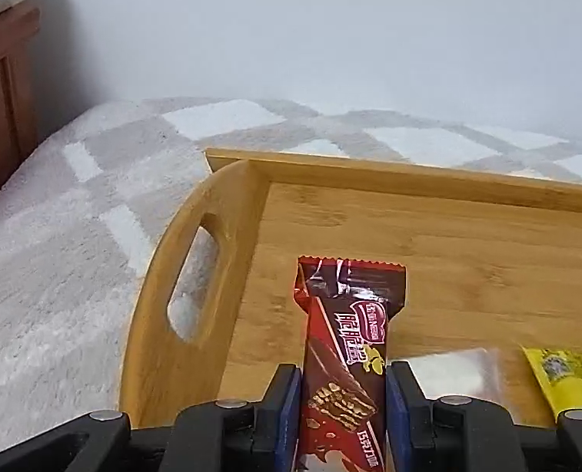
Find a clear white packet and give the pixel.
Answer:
(460, 373)

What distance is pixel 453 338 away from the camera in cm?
26.3

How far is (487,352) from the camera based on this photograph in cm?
23.1

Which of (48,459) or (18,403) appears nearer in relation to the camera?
(48,459)

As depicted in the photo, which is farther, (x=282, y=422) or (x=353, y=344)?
(x=353, y=344)

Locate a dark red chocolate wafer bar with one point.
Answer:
(345, 369)

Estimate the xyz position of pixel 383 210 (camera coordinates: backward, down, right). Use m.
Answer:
(-0.350, -0.016, 0.057)

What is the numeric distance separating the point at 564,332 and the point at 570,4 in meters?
0.387

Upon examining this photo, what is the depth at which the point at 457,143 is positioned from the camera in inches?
19.07

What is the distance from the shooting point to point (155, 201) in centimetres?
37.5

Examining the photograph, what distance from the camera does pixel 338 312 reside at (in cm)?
16.8

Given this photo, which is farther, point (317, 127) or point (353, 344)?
point (317, 127)

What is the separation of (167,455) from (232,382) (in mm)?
158

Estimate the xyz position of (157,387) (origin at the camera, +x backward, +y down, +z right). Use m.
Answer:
(-0.208, 0.057, -0.051)

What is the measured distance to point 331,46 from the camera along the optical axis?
54.2 centimetres

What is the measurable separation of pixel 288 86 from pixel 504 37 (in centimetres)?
22.4

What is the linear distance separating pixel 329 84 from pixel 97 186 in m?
0.270

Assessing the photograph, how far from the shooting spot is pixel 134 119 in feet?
1.656

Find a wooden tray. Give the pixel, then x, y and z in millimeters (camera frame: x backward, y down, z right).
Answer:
(503, 231), at (-335, -3, 129)

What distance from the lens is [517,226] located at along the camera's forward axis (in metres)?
0.340
